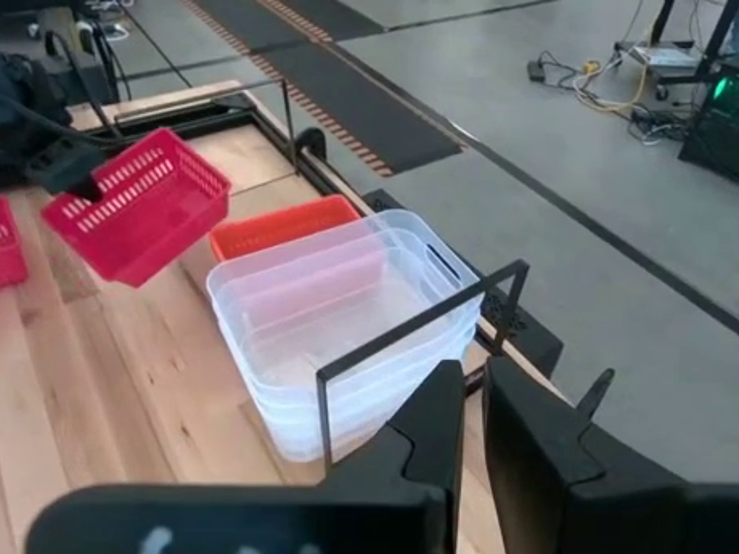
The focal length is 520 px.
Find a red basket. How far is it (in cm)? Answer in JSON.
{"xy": [129, 232], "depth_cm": 53.8}
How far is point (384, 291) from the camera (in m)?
0.54
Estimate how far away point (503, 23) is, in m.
3.95
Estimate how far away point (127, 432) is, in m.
0.49
